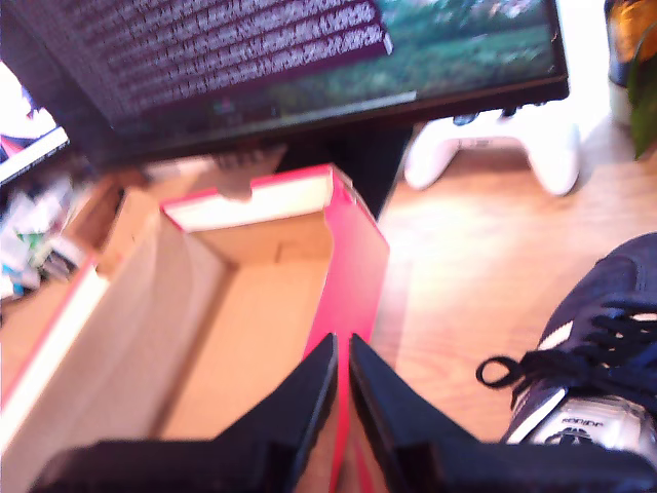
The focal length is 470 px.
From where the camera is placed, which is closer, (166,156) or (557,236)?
(557,236)

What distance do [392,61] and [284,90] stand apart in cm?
10.0

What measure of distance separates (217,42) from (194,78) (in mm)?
53

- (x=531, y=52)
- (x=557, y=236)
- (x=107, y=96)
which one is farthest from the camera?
(x=107, y=96)

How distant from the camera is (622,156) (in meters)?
0.383

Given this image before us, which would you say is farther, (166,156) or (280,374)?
(166,156)

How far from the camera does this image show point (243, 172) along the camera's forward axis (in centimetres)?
66.4

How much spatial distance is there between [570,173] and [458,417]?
8.26 inches

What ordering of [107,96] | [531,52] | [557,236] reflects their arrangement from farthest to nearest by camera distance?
[107,96] → [557,236] → [531,52]

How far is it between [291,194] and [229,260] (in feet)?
0.541

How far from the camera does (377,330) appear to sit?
389 millimetres

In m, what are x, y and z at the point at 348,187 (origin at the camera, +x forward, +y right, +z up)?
(0.370, 0.011, 0.047)

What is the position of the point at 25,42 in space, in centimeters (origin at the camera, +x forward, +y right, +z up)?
(46.4, -30.8, 20.3)

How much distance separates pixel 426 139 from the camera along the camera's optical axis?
45.2 centimetres

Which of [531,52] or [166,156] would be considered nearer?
[531,52]

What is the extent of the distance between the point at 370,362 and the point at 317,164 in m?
0.486

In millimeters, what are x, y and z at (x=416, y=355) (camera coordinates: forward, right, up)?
(356, 62, -84)

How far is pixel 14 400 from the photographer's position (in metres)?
0.512

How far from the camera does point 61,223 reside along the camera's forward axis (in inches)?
28.12

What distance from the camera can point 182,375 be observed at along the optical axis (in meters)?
0.459

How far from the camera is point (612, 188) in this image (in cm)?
36.9

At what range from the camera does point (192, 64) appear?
402mm

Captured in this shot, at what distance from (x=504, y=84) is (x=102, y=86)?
38.7cm
